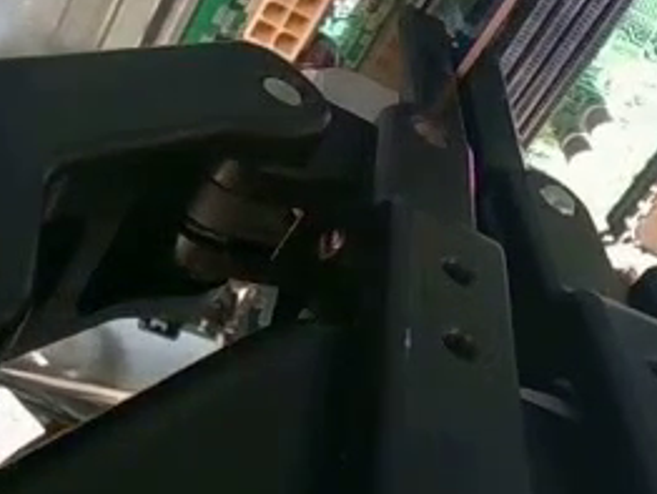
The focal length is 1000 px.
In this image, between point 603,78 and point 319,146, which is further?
point 603,78

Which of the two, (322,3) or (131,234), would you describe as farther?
(322,3)

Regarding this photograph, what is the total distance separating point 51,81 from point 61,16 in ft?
0.348

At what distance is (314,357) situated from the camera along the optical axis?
3.40 inches

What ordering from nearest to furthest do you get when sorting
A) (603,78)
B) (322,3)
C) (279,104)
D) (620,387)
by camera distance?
(620,387) < (279,104) < (322,3) < (603,78)

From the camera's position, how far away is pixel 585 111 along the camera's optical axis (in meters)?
0.189

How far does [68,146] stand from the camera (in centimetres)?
8.7

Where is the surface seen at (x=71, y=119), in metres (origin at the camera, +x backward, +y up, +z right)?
(-0.090, 0.012, -0.023)

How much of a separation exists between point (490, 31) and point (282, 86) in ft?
0.212

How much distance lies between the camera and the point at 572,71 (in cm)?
17.7

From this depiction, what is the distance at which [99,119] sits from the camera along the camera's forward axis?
0.302 ft

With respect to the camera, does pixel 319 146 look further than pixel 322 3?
No

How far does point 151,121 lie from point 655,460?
5.4 centimetres

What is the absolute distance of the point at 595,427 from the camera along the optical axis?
87 millimetres

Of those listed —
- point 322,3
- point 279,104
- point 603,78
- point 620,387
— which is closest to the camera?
point 620,387

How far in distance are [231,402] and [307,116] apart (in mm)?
43

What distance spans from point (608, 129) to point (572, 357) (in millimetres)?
107

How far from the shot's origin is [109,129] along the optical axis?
3.60 inches

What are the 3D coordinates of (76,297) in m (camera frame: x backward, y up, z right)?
(-0.102, -0.005, -0.025)

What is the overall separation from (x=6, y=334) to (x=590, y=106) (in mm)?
141

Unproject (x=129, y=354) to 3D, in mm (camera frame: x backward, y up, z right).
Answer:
(-241, -24, -46)

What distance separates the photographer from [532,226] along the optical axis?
4.58 inches

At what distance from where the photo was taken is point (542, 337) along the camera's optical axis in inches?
3.96
